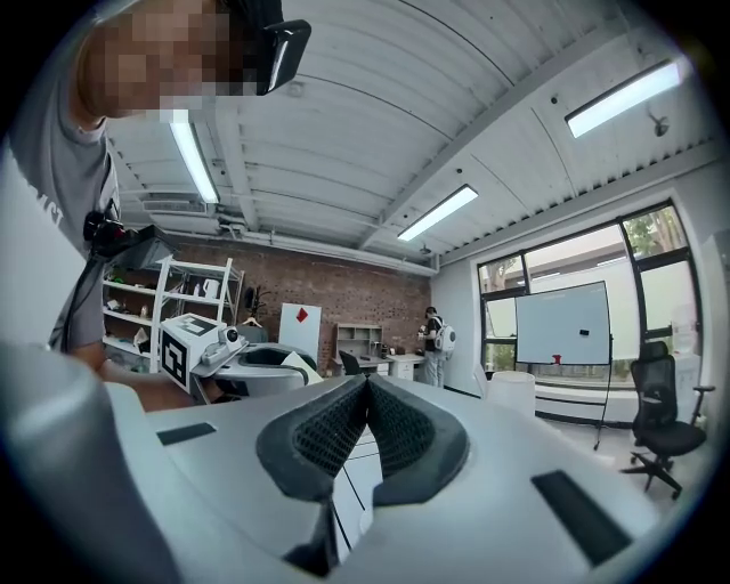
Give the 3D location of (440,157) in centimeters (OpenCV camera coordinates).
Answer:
(68.9, -125.8, 131.0)

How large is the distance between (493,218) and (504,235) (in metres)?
0.426

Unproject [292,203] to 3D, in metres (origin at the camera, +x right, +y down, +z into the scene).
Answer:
(-1.047, -1.227, 2.140)

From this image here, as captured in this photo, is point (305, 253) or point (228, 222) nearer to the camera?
point (228, 222)

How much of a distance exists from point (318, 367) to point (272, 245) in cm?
216.8

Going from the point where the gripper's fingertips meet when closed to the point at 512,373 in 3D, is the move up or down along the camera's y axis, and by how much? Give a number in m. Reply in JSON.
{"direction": "down", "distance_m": 0.179}

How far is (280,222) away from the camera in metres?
2.665

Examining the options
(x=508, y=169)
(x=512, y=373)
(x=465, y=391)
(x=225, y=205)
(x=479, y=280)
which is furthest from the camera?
(x=479, y=280)

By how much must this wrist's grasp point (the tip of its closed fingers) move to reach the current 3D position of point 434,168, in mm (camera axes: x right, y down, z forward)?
(650, -1248, 1293)

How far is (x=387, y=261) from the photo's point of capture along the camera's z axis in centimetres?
321.3

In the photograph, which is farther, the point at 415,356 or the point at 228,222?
the point at 415,356

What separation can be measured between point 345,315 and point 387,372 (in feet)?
4.114

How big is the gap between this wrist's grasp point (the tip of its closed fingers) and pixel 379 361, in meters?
2.953

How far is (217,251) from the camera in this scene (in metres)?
2.325

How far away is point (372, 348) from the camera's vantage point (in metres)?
3.087

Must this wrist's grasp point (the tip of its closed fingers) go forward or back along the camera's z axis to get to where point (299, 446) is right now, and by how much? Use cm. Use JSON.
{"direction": "back", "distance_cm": 5.3}

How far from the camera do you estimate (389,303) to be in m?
3.517

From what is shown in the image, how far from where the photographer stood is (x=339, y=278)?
315.4 cm

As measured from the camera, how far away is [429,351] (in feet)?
9.243

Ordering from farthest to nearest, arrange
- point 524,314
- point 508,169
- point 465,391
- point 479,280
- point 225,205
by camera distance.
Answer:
point 479,280, point 465,391, point 225,205, point 524,314, point 508,169

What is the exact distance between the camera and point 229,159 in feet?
3.779

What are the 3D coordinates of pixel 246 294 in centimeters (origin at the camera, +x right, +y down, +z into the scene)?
(-169.9, 4.9, 213.6)

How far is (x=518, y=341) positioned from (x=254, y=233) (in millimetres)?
4110

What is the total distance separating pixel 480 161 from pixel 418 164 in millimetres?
658

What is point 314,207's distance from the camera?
2244mm

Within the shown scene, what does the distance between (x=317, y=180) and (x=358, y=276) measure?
1.887m

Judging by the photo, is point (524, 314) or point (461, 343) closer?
point (524, 314)
